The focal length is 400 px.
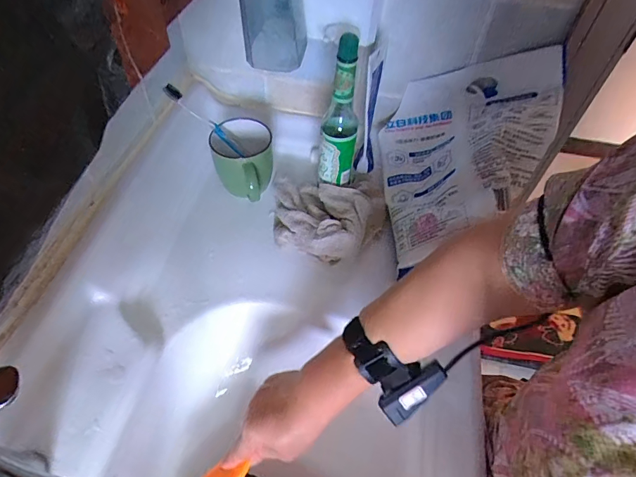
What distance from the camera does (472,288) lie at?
32.0cm

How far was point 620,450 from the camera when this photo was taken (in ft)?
0.584

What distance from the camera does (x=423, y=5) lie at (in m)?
0.517

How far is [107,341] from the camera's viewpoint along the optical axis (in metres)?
0.439

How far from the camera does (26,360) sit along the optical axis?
1.356 ft

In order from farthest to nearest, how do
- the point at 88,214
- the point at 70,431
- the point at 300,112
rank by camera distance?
the point at 300,112 → the point at 88,214 → the point at 70,431

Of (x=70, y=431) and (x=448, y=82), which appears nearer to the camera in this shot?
(x=70, y=431)

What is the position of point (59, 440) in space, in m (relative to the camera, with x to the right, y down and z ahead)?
(-0.245, 0.192, 0.377)

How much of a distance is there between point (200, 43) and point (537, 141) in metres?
0.480

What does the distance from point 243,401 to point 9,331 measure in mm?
269

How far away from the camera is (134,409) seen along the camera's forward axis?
42.6cm

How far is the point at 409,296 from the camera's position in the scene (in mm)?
351

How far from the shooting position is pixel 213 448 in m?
0.499

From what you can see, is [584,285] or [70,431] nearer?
[584,285]

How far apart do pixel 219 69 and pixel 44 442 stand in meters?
0.520

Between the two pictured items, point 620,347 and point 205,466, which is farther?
point 205,466

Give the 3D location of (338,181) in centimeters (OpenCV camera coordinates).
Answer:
(2.9, -8.1, 55.9)

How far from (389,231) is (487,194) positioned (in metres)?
0.134

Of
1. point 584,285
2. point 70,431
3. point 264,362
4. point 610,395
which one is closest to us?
point 610,395

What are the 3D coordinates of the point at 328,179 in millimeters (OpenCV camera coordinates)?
(15, -83, 556)

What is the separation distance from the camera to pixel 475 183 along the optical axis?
0.491 metres

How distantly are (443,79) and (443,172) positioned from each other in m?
0.139
